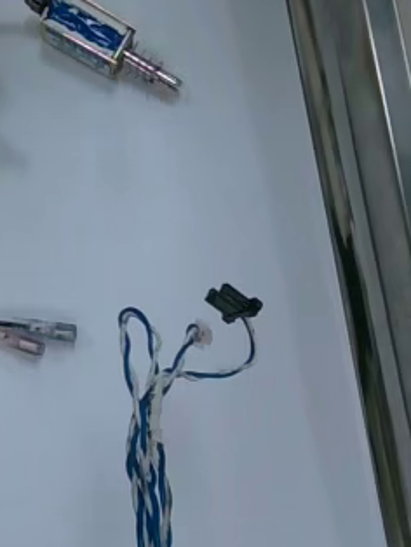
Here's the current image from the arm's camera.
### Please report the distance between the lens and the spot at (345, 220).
0.26m

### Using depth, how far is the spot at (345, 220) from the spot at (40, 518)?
0.15m

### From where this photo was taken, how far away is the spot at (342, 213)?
0.26m

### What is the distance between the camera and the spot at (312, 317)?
0.25m

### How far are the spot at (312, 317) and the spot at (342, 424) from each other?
0.04m

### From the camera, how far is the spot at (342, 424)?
0.25m

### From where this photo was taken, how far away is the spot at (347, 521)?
0.24m

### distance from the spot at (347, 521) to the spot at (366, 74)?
0.15m

